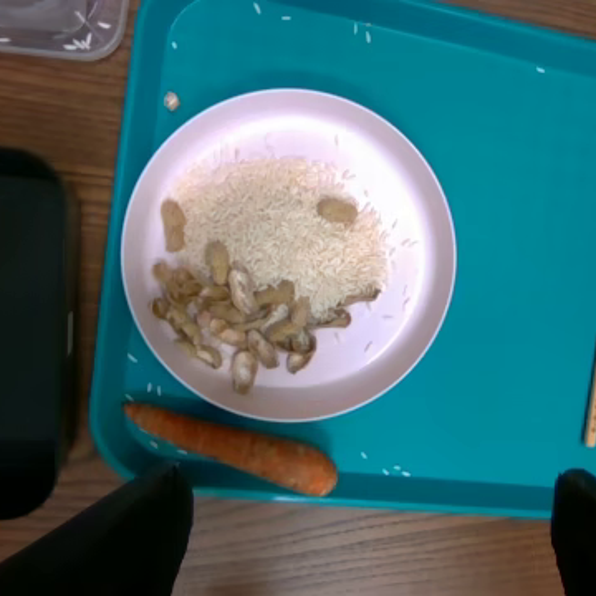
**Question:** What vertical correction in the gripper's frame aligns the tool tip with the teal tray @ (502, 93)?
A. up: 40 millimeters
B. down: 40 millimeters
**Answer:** A.

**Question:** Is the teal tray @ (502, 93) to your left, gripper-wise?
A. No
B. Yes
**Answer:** A.

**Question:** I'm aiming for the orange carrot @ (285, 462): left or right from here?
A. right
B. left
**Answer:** B.

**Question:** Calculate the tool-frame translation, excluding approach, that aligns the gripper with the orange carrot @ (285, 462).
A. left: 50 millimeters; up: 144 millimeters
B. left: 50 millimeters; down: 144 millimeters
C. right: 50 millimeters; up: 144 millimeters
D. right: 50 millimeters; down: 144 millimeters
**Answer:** B.

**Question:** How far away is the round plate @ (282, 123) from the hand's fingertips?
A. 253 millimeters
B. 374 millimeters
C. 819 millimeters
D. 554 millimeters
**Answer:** A.

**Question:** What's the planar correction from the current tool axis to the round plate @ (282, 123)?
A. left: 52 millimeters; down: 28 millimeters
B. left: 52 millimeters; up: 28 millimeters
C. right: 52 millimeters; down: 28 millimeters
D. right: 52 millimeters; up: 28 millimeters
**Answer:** B.

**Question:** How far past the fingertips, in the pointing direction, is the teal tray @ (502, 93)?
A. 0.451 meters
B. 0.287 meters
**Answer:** B.

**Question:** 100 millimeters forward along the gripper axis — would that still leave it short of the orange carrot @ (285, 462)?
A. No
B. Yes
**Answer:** B.

